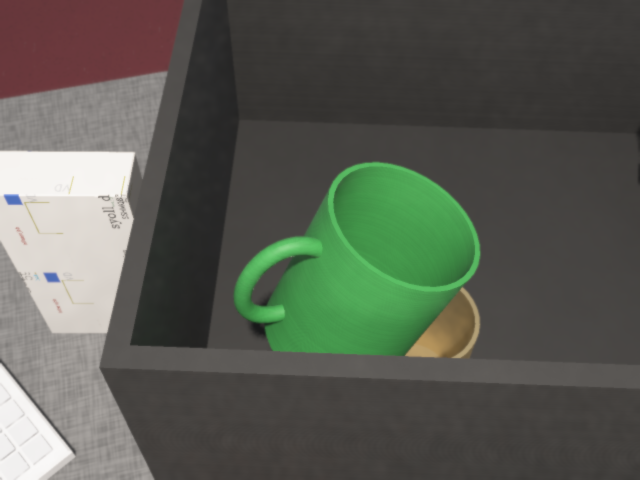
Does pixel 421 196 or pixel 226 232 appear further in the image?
pixel 226 232

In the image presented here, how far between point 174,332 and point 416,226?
6.56 inches

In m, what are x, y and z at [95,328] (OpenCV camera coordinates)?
(-0.184, 0.072, 0.619)

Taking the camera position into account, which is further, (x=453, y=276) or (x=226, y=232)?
(x=226, y=232)

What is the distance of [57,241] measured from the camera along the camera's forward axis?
522mm

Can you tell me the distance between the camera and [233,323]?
62.9 centimetres

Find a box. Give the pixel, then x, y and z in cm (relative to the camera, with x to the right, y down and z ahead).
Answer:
(69,230), at (-16.9, -0.6, 51.2)

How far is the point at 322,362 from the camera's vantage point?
36.9 cm

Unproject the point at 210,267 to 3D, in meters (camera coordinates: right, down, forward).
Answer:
(-0.089, 0.022, 0.617)

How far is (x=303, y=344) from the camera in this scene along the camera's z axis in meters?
0.437

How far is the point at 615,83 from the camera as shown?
2.337 ft

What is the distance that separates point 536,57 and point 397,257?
311mm

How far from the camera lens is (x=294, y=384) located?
0.373 metres

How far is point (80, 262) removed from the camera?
1.780ft

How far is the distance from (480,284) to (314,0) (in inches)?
11.15

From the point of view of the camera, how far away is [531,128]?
76.4cm

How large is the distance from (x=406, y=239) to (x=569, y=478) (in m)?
0.177

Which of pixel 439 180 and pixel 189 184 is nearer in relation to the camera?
pixel 189 184
